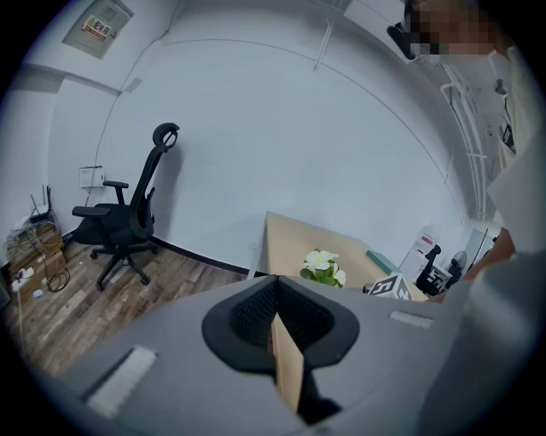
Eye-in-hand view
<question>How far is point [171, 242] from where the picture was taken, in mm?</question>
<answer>about 1085mm</answer>
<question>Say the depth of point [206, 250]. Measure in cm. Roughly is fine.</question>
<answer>about 113cm</answer>
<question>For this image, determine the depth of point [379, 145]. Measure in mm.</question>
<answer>about 882mm</answer>
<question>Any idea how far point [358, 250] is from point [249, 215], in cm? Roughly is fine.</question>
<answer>about 88cm</answer>
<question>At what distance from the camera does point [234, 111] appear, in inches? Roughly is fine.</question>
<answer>about 30in</answer>
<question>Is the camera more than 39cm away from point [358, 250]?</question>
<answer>yes</answer>
